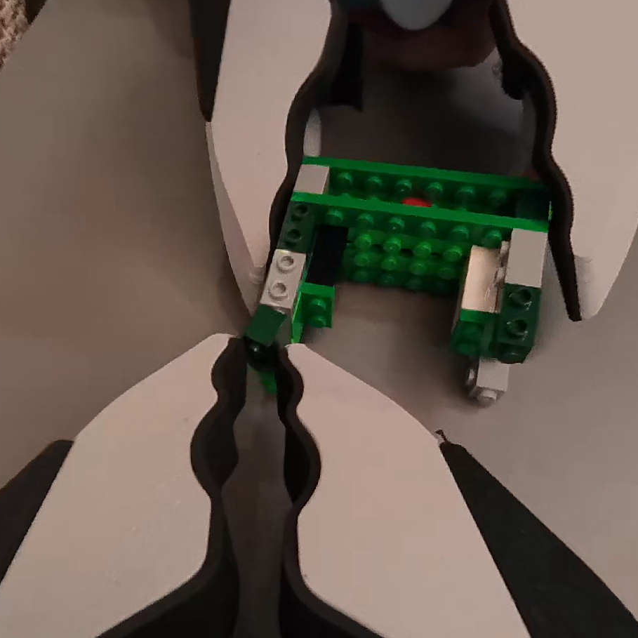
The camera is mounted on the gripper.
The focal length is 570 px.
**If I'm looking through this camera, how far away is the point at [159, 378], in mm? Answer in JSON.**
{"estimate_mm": 107}

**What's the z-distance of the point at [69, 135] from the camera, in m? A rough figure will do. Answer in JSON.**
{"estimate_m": 0.22}

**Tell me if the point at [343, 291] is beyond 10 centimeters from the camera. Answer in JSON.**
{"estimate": true}

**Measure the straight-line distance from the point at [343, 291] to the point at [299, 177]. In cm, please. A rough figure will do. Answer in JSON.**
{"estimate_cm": 4}

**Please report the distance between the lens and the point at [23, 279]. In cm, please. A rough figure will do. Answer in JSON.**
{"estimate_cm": 19}

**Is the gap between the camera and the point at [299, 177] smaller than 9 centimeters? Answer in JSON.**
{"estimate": false}

